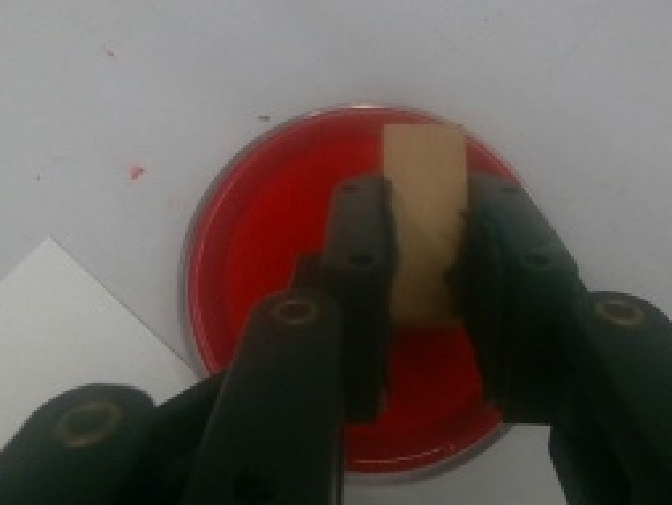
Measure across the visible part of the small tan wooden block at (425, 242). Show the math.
Real span ≈ 3.5 cm
Edges: (425, 125), (425, 326)
Apparent span = 326 - 125 = 201 px
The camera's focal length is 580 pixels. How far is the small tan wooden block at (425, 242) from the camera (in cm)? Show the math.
Depth = focal length × real span / apparent span = 580 × 3.5 / 201 = 10.1 cm
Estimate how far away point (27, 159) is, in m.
0.136
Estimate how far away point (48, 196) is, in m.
0.134
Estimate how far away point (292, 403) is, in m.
0.059
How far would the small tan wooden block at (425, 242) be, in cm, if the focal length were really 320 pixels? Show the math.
Depth = focal length × real span / apparent span = 320 × 3.5 / 201 = 5.6 cm
